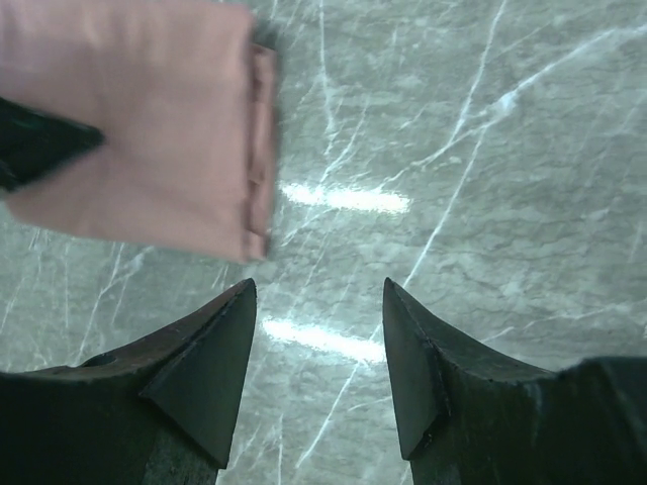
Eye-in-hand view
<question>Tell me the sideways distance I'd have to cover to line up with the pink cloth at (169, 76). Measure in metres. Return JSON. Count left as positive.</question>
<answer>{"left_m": 0.140}</answer>
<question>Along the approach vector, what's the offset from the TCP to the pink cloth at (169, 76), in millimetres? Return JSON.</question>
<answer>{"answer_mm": 252}</answer>
